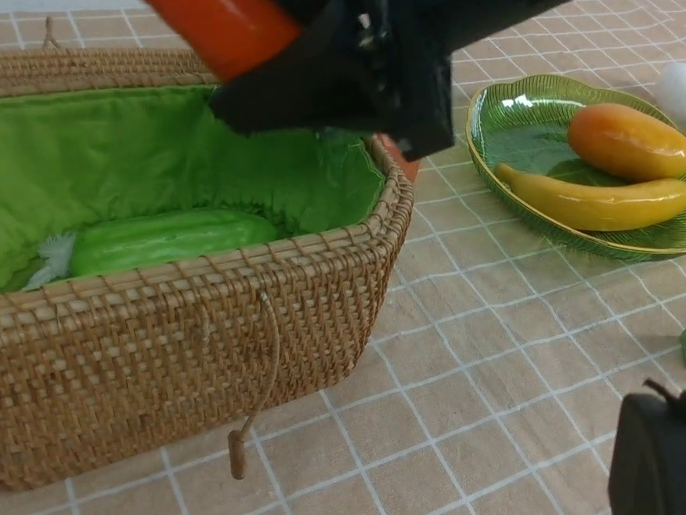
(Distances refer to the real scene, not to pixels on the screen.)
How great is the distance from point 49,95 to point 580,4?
32.43 inches

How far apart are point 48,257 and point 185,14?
0.23 meters

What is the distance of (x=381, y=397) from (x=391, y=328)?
0.06 metres

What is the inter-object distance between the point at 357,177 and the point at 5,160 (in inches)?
7.55

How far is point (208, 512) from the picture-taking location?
0.38m

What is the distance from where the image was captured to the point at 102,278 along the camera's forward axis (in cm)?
31.1

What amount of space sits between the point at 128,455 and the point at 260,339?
0.319 feet

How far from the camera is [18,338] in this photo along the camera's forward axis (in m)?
0.29

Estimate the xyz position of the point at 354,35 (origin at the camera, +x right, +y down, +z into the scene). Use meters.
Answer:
(0.004, -0.076, 0.243)

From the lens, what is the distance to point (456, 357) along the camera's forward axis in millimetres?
488

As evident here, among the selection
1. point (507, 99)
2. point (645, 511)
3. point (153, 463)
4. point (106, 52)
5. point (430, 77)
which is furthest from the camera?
point (507, 99)

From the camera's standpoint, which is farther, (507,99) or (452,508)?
(507,99)

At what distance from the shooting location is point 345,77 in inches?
9.56

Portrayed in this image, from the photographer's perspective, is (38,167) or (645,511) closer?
(645,511)

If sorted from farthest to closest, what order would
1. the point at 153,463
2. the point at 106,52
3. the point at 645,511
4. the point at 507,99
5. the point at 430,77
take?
the point at 507,99 → the point at 106,52 → the point at 153,463 → the point at 430,77 → the point at 645,511

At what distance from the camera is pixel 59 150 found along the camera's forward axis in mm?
416

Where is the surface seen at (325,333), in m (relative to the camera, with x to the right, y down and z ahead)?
(-0.010, 0.042, 0.389)

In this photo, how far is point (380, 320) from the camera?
49.9 centimetres

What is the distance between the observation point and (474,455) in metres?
0.43

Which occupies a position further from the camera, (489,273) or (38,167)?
(489,273)

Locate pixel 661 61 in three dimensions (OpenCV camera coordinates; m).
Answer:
(0.412, -0.254, 0.897)

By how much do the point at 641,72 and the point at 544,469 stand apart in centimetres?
61.5

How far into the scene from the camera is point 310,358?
401mm
